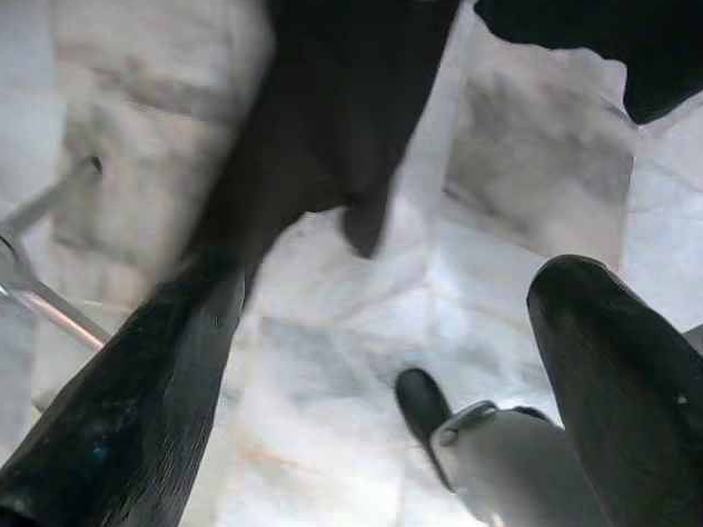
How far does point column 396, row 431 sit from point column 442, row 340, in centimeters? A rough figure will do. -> Estimated: 15cm.
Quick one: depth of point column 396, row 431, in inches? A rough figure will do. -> It's 26in away.
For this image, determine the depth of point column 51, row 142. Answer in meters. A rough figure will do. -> 0.74m from the camera.
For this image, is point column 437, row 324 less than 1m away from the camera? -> yes
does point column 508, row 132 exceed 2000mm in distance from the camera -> no
